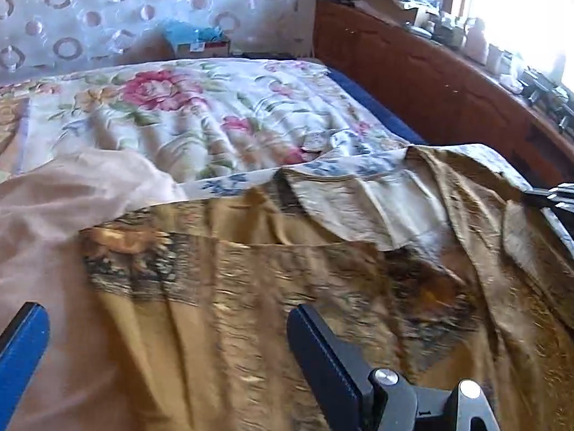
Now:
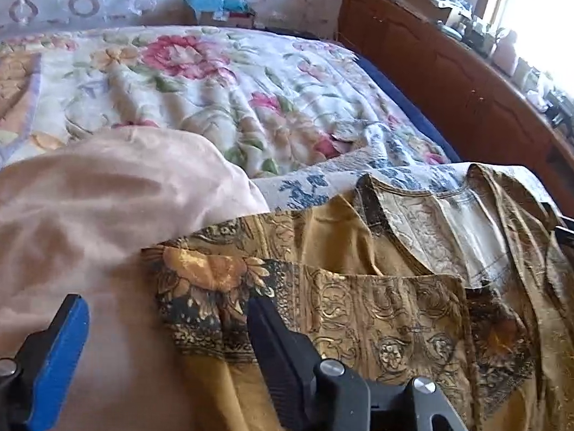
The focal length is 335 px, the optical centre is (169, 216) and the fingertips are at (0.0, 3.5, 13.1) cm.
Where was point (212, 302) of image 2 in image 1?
[124, 261]
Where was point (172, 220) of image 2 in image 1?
[101, 210]
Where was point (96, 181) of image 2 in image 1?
[51, 190]
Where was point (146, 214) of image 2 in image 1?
[84, 208]
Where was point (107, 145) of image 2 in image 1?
[60, 165]
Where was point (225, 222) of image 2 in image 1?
[140, 209]
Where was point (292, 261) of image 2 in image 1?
[195, 234]
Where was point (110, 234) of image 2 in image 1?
[58, 223]
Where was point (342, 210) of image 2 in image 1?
[255, 197]
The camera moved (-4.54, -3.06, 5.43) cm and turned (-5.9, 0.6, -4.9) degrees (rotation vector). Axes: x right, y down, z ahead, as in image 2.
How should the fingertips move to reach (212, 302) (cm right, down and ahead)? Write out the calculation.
Match in image 1: (124, 261)
Lens distortion: small
Corrected for the turn = (124, 261) rotated by (5.9, -0.6, 4.9) degrees = (119, 222)
Disparity in x = 119 − 212 = -93 px
Pixels from centre = 119 − 169 = -50 px
Depth = (focal length × move right − pixels from centre × move ahead) / disparity = (335 × (-4.54) − (-50) × 5.43) / (-93) = (-1520.9 − (-271.5)) / (-93) = -1249.4 / (-93) = 13.4 cm
Right of the camera = (x − centre x) × depth / focal length = (212 − 169) × 13.4 / 335 = 1.7 cm
Down from the camera = (y − centre y) × depth / focal length = (302 − 216) × 13.4 / 335 = 3.4 cm
Offset = (right, down, depth) − fingertips = (1.7, 3.4, 13.4) − (0.0, 3.5, 13.1) = (1.7, -0.1, 0.3) cm
Would closing now pinch that exact spot? yes
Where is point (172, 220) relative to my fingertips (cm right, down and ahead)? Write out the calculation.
Match in image 1: (101, 210)
Lens distortion: small
Corrected for the turn = (101, 210) rotated by (5.9, -0.6, 4.9) degrees = (99, 169)
Disparity in x = 99 − 172 = -73 px
Pixels from centre = 99 − 169 = -70 px
Depth = (focal length × move right − pixels from centre × move ahead) / disparity = (335 × (-4.54) − (-70) × 5.43) / (-73) = (-1520.9 − (-380.1)) / (-73) = -1140.8 / (-73) = 15.6 cm
Right of the camera = (x − centre x) × depth / focal length = (172 − 169) × 15.6 / 335 = 0.1 cm
Down from the camera = (y − centre y) × depth / focal length = (220 − 216) × 15.6 / 335 = 0.2 cm
Offset = (right, down, depth) − fingertips = (0.1, 0.2, 15.6) − (0.0, 3.5, 13.1) = (0.1, -3.3, 2.5) cm
Would closing now pinch that exact spot? no
